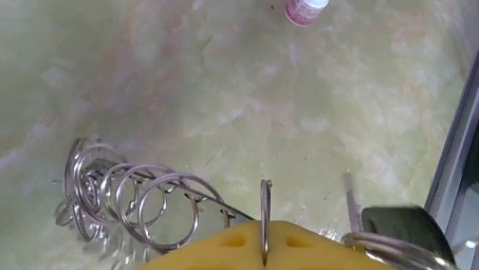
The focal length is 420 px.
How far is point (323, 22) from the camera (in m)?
0.384
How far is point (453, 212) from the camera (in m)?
0.344
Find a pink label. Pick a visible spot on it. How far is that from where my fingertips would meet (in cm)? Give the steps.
Where the fingertips would meet: at (264, 216), depth: about 9.5 cm
Pink label: at (300, 15), depth: about 35.8 cm
Ahead = object depth - fingertip depth = 35.8 - 9.5 = 26.3 cm
Right of the fingertips: about 3.4 cm
Down from the fingertips: about -9.1 cm
Distance = sqrt(ahead^2 + right^2 + down^2) = sqrt(26.3^2 + 3.4^2 + (-9.1)^2) = 28.0 cm
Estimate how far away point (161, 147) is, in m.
0.277
